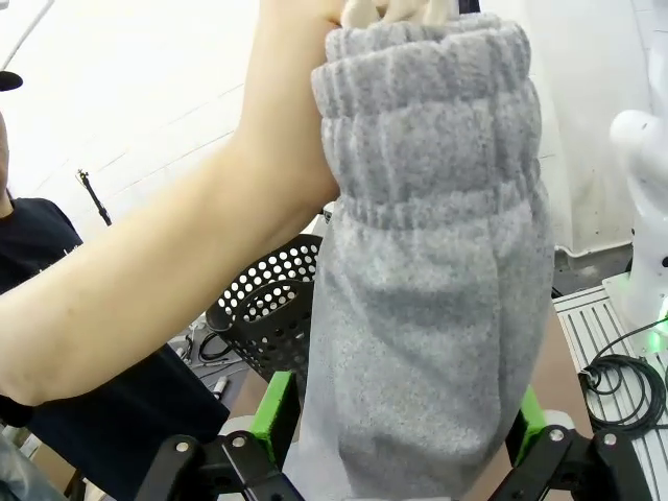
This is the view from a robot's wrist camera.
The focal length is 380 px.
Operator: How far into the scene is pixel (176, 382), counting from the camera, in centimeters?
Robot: 60.4 centimeters
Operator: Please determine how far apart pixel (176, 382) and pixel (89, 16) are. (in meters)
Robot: 2.048 meters
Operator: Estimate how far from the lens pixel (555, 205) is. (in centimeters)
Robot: 158.8 centimeters
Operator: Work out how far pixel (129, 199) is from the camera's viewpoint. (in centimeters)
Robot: 206.0 centimeters
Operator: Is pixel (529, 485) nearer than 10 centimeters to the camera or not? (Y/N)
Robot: Y
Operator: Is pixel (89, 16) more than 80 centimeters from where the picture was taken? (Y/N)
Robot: Y
